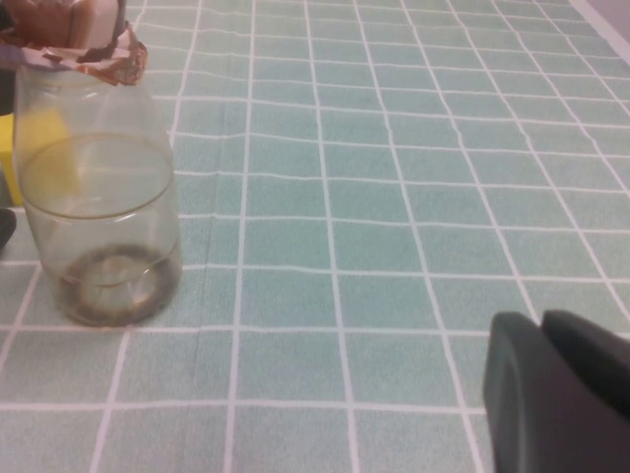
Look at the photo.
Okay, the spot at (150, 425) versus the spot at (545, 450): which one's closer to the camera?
The spot at (545, 450).
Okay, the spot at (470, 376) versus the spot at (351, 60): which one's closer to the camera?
The spot at (470, 376).
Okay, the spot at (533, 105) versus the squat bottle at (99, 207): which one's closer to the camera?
The squat bottle at (99, 207).
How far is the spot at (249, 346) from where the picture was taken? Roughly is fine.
Approx. 30 centimeters.
